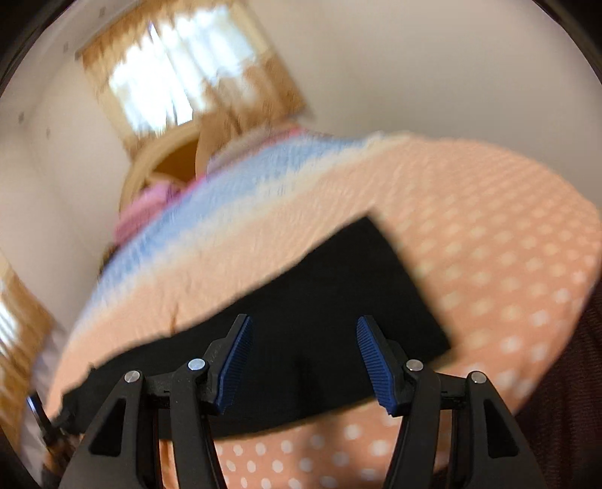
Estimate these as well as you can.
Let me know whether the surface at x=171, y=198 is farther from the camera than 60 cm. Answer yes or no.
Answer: Yes.
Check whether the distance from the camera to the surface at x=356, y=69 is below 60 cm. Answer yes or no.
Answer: No.
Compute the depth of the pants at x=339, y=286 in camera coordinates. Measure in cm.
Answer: About 16.2 cm.
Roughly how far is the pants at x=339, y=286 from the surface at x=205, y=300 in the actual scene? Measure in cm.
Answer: About 20.7 cm.
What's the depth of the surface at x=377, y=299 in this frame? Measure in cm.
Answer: About 14.2 cm.
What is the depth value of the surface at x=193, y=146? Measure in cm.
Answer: About 155.9 cm.
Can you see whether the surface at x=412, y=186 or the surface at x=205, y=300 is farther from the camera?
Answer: The surface at x=205, y=300.
